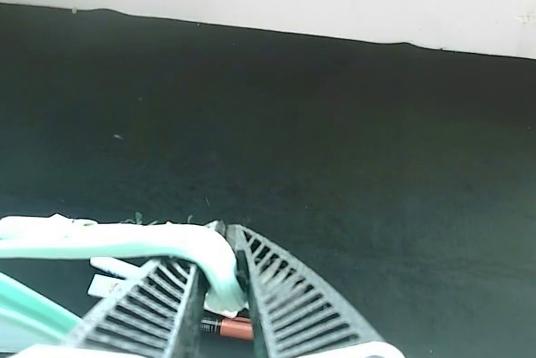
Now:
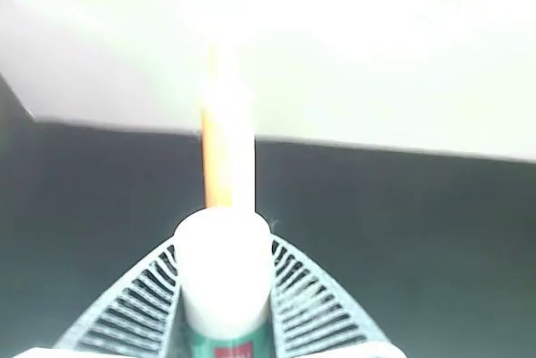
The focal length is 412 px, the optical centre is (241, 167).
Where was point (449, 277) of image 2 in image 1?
[268, 120]
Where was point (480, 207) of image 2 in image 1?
[295, 69]
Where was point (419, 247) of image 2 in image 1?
[248, 101]
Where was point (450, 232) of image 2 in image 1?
[271, 89]
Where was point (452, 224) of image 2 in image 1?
[274, 83]
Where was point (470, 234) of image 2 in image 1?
[286, 89]
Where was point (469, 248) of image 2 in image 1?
[284, 99]
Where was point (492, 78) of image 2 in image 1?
out of view
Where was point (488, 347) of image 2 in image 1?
[293, 164]
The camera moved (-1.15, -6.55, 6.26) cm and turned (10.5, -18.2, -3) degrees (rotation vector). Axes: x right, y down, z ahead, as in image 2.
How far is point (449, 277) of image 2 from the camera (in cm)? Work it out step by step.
In image 1: (268, 120)
Lens distortion: small
Corrected for the turn = (268, 120) rotated by (-10.5, 18.2, 3) degrees = (408, 201)
Parallax in y = 201 - 277 = -76 px
Pixels from centre = 201 - 167 = 34 px
Depth = (focal length · move down - pixels from centre · move ahead) / parallax = (412 · (-6.55) - 34 · 6.26) / (-76) = (-2698.6 - 212.84) / (-76) = -2911.44 / (-76) = 38.3 cm
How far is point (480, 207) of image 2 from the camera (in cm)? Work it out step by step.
In image 1: (295, 69)
Lens distortion: small
Corrected for the turn = (295, 69) rotated by (-10.5, 18.2, 3) degrees = (439, 148)
Parallax in y = 148 - 207 = -59 px
Pixels from centre = 148 - 167 = -19 px
Depth = (focal length · move down - pixels from centre · move ahead) / parallax = (412 · (-6.55) - (-19) · 6.26) / (-59) = (-2698.6 - (-118.94)) / (-59) = -2579.66 / (-59) = 43.7 cm
